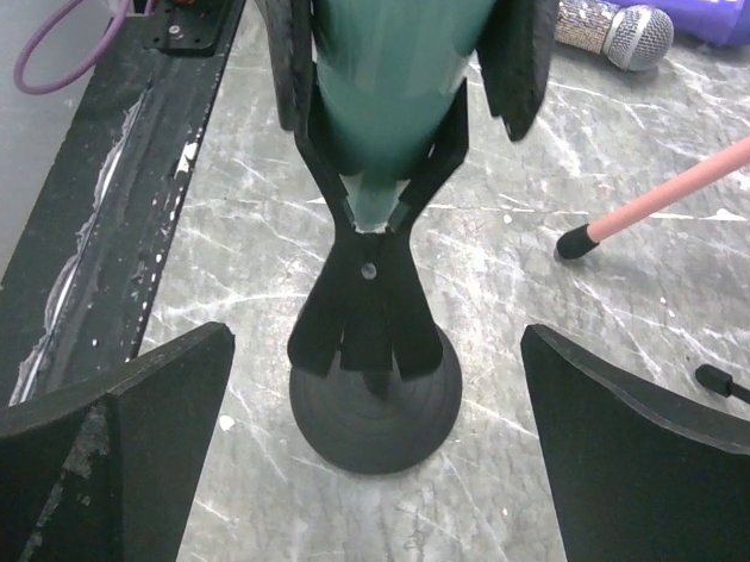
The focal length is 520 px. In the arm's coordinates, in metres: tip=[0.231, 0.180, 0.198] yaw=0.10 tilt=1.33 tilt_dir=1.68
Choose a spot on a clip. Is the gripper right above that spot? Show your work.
Clip: pixel (368, 303)
Where the gripper would land: (372, 338)
Offset right in the image: about -0.001 m
Offset up in the image: about 0.004 m
Image right, in the arm's axes = (cos(yaw), sin(yaw)) = (cos(0.10), sin(0.10)) = (0.995, 0.100)
Image up, in the arm's axes = (-sin(yaw), cos(yaw)) = (-0.100, 0.995)
Move = offset right * image right + offset up * image up = -0.001 * (0.995, 0.100) + 0.004 * (-0.100, 0.995) = (-0.001, 0.004) m
Goal = tip + move = (0.231, 0.180) + (-0.001, 0.004) = (0.230, 0.184) m
Distance to move = sqrt((-0.001)^2 + 0.004^2) = 0.004 m
Lined up (within 0.02 m)? 0.004 < 0.02, so yes
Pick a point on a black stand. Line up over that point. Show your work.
Black stand: pixel (375, 407)
Where the gripper would land: (372, 338)
Offset right in the image: about -0.014 m
Offset up in the image: about 0.021 m (as if seen from straight overhead; perspective puts the point's pixel below the landing spot)
Image right, in the arm's axes = (cos(yaw), sin(yaw)) = (cos(0.10), sin(0.10)) = (0.995, 0.100)
Image up, in the arm's axes = (-sin(yaw), cos(yaw)) = (-0.100, 0.995)
Move = offset right * image right + offset up * image up = -0.014 * (0.995, 0.100) + 0.021 * (-0.100, 0.995) = (-0.016, 0.019) m
Goal = tip + move = (0.231, 0.180) + (-0.016, 0.019) = (0.215, 0.199) m
Distance to move = sqrt((-0.016)^2 + 0.019^2) = 0.025 m
Already lined up (within 0.02 m)? 0.025 >= 0.02, so no
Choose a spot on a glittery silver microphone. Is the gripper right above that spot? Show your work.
Glittery silver microphone: pixel (614, 31)
Where the gripper would land: (372, 338)
Offset right in the image: about 0.180 m
Offset up in the image: about 0.317 m
Image right, in the arm's axes = (cos(yaw), sin(yaw)) = (cos(0.10), sin(0.10)) = (0.995, 0.100)
Image up, in the arm's axes = (-sin(yaw), cos(yaw)) = (-0.100, 0.995)
Move = offset right * image right + offset up * image up = 0.180 * (0.995, 0.100) + 0.317 * (-0.100, 0.995) = (0.147, 0.333) m
Goal = tip + move = (0.231, 0.180) + (0.147, 0.333) = (0.378, 0.513) m
Distance to move = sqrt(0.147^2 + 0.333^2) = 0.364 m
Lined up (within 0.02 m)? 0.364 >= 0.02, so no
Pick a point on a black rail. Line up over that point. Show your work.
Black rail: pixel (117, 193)
Where the gripper would land: (372, 338)
Offset right in the image: about -0.227 m
Offset up in the image: about 0.193 m
Image right, in the arm's axes = (cos(yaw), sin(yaw)) = (cos(0.10), sin(0.10)) = (0.995, 0.100)
Image up, in the arm's axes = (-sin(yaw), cos(yaw)) = (-0.100, 0.995)
Move = offset right * image right + offset up * image up = -0.227 * (0.995, 0.100) + 0.193 * (-0.100, 0.995) = (-0.245, 0.169) m
Goal = tip + move = (0.231, 0.180) + (-0.245, 0.169) = (-0.014, 0.349) m
Distance to move = sqrt((-0.245)^2 + 0.169^2) = 0.298 m
Already lined up (within 0.02 m)? 0.298 >= 0.02, so no
